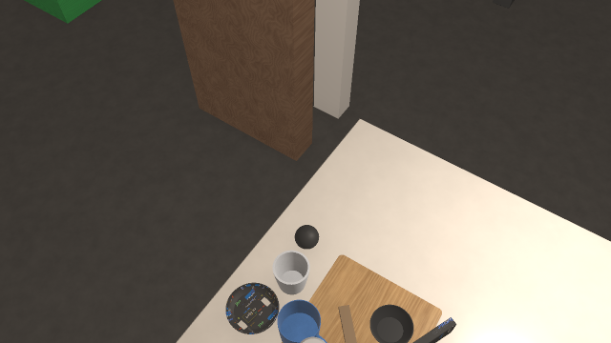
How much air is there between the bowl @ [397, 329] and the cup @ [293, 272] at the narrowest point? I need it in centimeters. 14
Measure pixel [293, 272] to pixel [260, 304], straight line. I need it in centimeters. 9
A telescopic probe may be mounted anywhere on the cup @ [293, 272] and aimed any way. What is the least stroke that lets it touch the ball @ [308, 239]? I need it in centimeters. 4
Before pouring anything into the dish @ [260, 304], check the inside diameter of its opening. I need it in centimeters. 10
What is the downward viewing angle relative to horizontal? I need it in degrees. 54
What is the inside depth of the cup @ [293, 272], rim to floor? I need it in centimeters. 6
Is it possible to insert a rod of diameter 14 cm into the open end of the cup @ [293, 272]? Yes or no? No
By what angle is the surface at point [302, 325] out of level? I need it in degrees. 0
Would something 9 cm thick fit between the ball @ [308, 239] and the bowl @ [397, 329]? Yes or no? Yes
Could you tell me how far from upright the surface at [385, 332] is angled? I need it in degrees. 89
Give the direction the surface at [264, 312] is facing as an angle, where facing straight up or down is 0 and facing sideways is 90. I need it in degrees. 0
